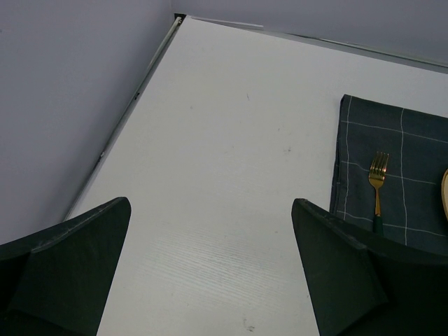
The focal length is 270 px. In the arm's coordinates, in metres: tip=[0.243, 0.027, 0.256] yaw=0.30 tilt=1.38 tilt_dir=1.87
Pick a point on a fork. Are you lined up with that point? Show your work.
Fork: pixel (377, 183)
Where the gripper would land if it went straight down: (213, 274)
Error right in the picture ≈ 0.256 m
Error up in the picture ≈ 0.134 m
Picture right, in the arm's axes = (cos(yaw), sin(yaw)) = (cos(0.30), sin(0.30)) = (0.955, 0.296)
Picture up, in the arm's axes = (-sin(yaw), cos(yaw)) = (-0.296, 0.955)
Move = error right × picture right + error up × picture up = 0.256 × (0.955, 0.296) + 0.134 × (-0.296, 0.955) = (0.205, 0.204) m
Goal = tip + move = (0.243, 0.027) + (0.205, 0.204) = (0.448, 0.231) m
Distance to move = √(0.205² + 0.204²) = 0.289 m
Lined up (within 0.02 m)? 0.289 ≥ 0.02, so no
